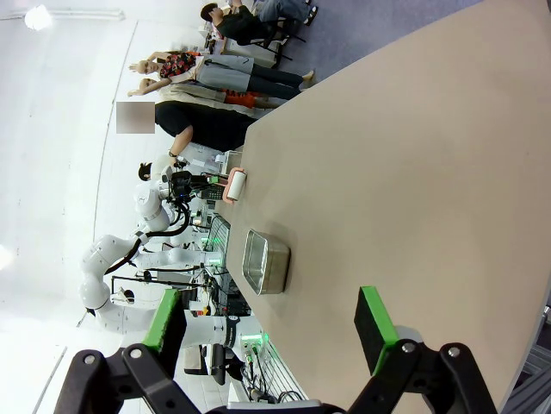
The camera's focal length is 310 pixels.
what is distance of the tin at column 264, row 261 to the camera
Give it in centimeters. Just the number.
62.8
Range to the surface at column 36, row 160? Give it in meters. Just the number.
3.592
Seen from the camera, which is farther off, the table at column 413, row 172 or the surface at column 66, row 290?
surface at column 66, row 290
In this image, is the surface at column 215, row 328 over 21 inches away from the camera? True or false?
true
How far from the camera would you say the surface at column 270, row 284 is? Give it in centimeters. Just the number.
63.8
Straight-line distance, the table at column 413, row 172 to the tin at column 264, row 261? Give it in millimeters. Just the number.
368
